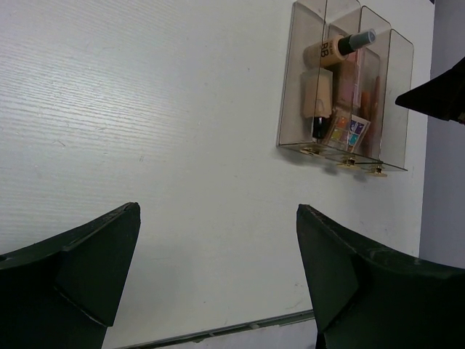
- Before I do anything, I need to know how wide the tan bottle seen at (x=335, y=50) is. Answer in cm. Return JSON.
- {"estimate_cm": 3.4}
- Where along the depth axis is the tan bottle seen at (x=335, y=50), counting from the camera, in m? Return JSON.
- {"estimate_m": 0.392}
